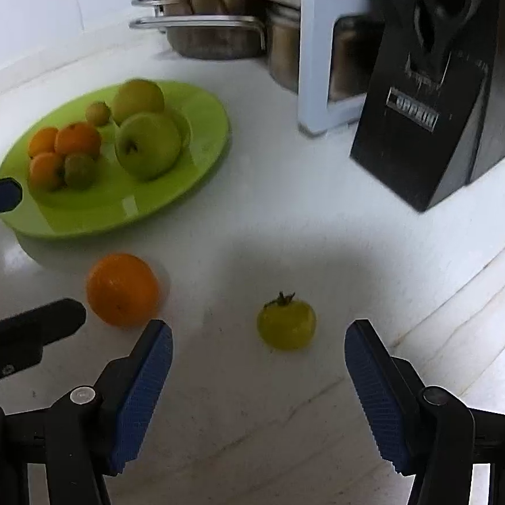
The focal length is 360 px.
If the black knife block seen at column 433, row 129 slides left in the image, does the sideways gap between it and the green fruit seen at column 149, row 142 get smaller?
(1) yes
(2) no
(1) yes
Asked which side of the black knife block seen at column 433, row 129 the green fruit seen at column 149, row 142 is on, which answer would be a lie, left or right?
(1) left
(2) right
(2) right
